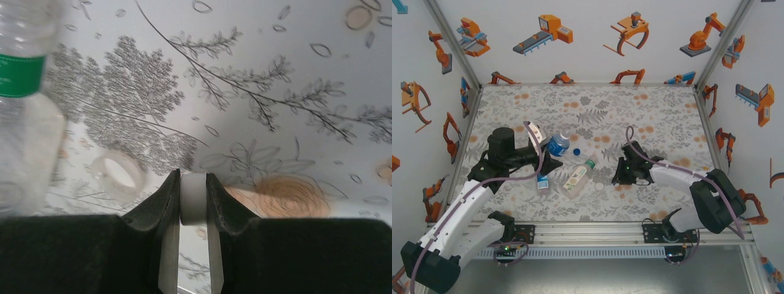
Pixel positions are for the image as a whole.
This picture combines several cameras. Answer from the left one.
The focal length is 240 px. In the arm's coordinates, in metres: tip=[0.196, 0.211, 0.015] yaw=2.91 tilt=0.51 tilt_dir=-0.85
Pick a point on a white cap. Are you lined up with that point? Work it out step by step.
White cap: at (193, 200)
Spot straight below the gripper: (197, 172)
Offset right in the picture ≈ 0.009 m
Offset up in the picture ≈ 0.002 m
Picture right, in the arm's axes = (cos(yaw), sin(yaw)) = (cos(2.91), sin(2.91)) = (-0.973, 0.230)
Picture up, in the arm's axes = (-sin(yaw), cos(yaw)) = (-0.230, -0.973)
Move = offset right × picture right + offset up × picture up = 0.009 × (-0.973, 0.230) + 0.002 × (-0.230, -0.973) = (-0.009, 0.000) m
Goal = tip + move = (0.196, 0.211) + (-0.009, 0.000) = (0.187, 0.211) m
Distance to move = √((-0.009)² + 0.000²) = 0.009 m
Lined up (within 0.02 m)? 0.009 < 0.02, so yes
